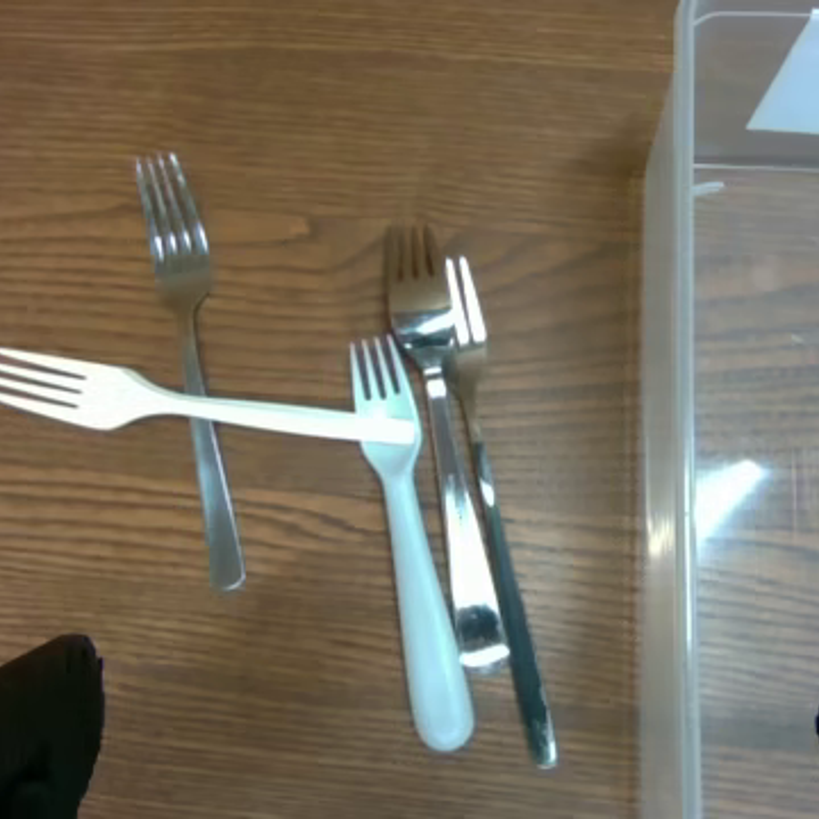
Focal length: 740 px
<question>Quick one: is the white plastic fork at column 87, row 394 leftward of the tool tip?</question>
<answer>Yes.</answer>
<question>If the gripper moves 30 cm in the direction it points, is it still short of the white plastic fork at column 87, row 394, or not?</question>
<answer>No.</answer>
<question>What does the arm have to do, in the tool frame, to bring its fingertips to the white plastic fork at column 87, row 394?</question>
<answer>Left by 15.7 cm, down by 5.6 cm and forward by 20.6 cm.</answer>
